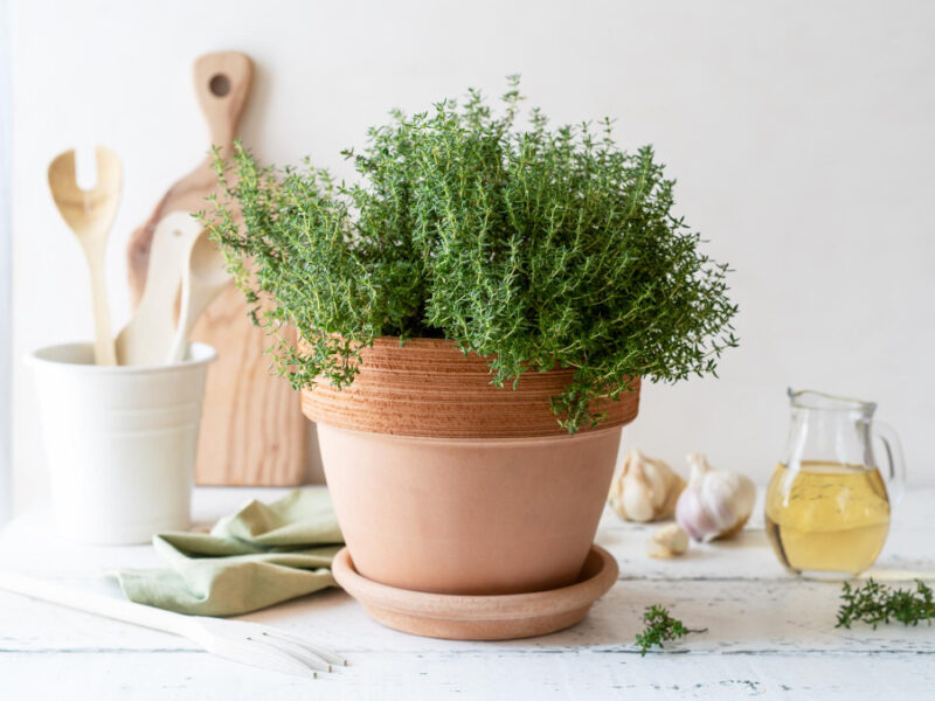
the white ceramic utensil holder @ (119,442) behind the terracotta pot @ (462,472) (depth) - 219mm
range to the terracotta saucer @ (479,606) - 905mm
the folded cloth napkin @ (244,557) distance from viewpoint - 1034mm
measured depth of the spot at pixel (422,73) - 1329mm
